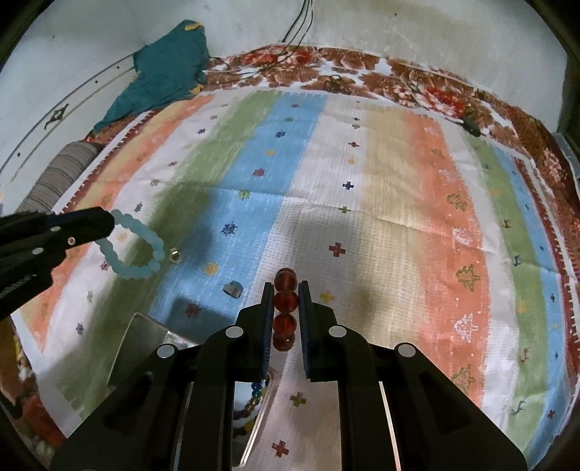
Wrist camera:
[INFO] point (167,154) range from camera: 0.40 metres.
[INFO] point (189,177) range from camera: 0.35 metres.
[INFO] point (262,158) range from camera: 0.37 metres.
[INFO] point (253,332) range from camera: 0.08 metres.
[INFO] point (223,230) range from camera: 0.29 metres.
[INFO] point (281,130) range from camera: 0.41 metres.
